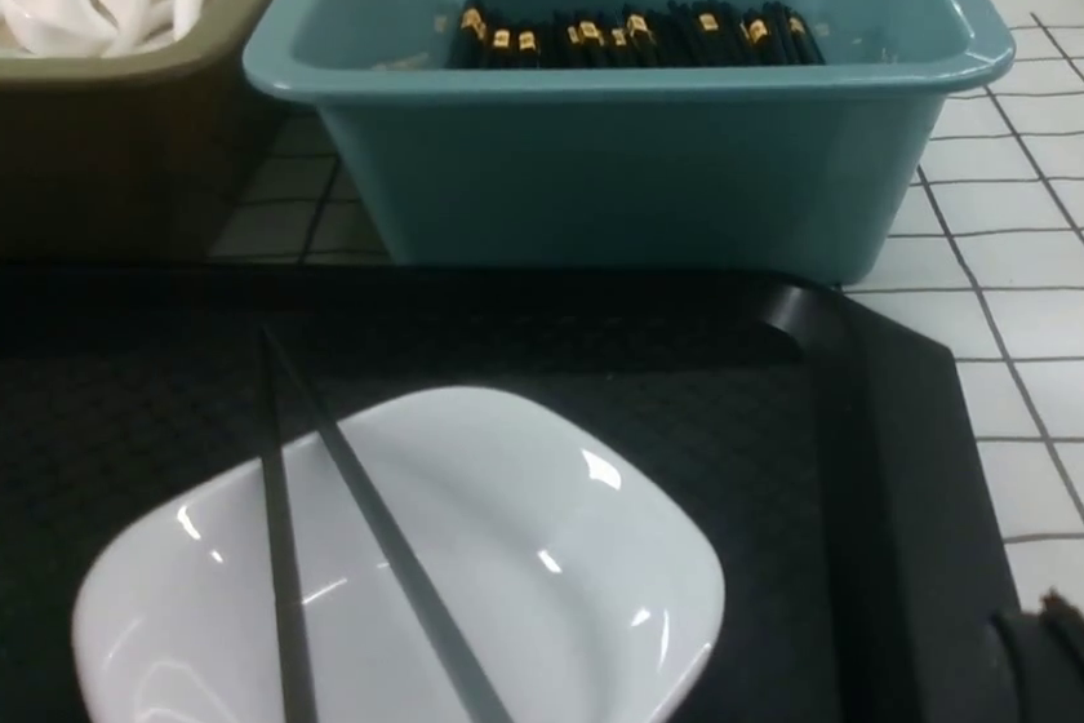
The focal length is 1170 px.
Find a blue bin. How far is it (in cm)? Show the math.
Position in the image: (678, 165)
Edge pixels: (267, 92), (953, 92)
Size in pixels = 953 − 267 = 686 px
Real size ≈ 19.7 cm
Distance = focal length × real size ÷ size in pixels = 1170 × 19.7 ÷ 686 = 33.6 cm
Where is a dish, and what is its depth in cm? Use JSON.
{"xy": [574, 570], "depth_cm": 28.2}
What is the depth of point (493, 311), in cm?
39.3
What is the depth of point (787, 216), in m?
0.387
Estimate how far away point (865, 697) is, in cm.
26.0
